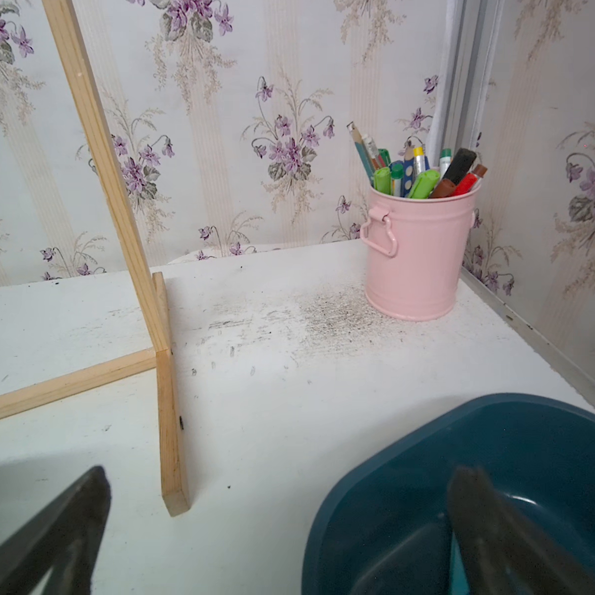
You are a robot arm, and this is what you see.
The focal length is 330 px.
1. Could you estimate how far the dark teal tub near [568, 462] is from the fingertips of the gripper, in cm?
17.2 cm.
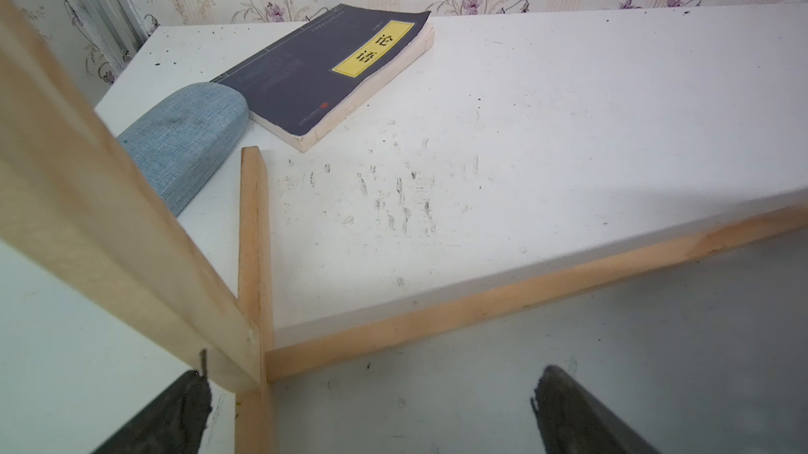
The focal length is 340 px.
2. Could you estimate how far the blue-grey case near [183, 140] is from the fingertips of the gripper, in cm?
21.2 cm.
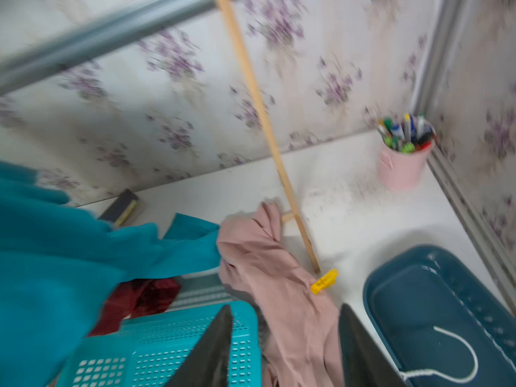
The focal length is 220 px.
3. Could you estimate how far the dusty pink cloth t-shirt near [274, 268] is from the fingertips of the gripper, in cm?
31.5 cm.
